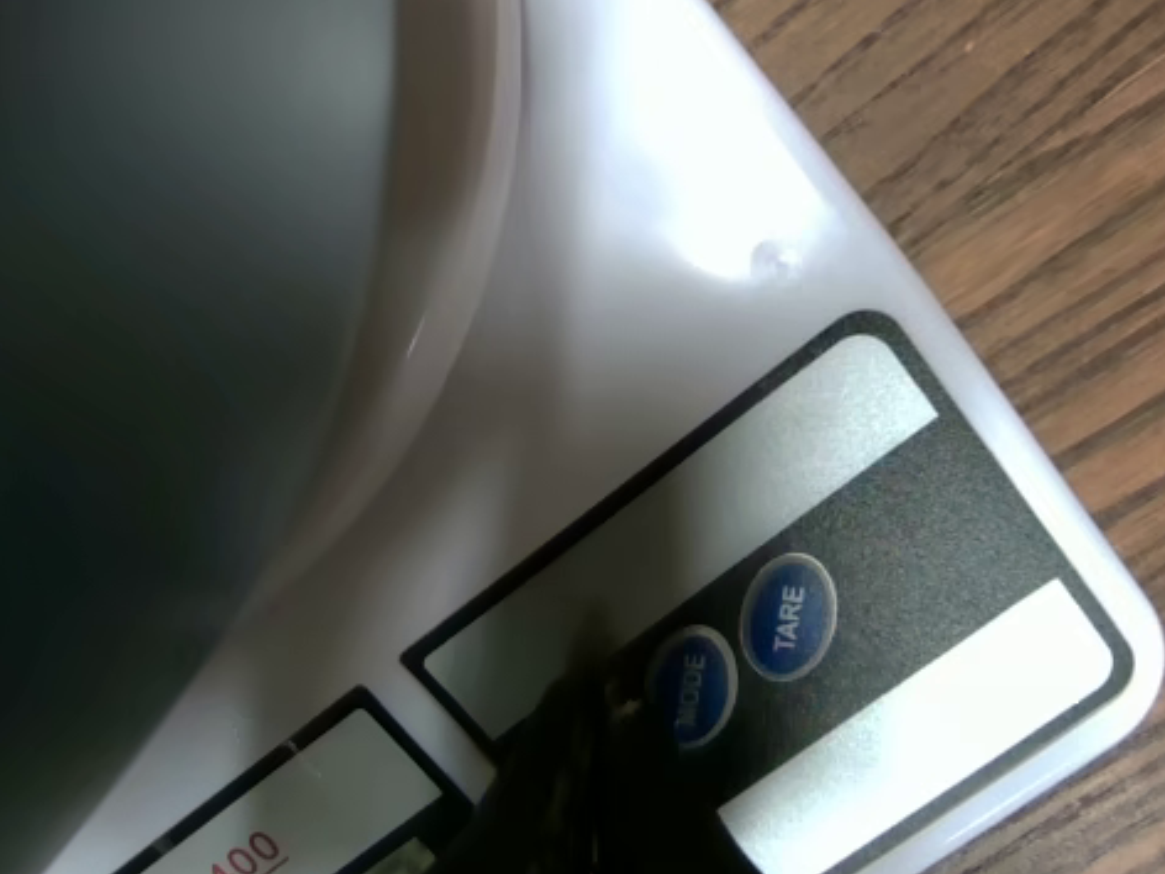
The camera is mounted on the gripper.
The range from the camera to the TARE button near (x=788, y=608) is 92 mm.
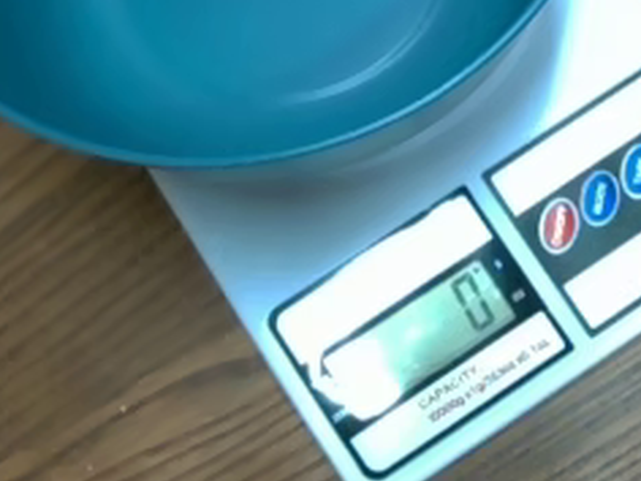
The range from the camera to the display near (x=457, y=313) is 248 mm.
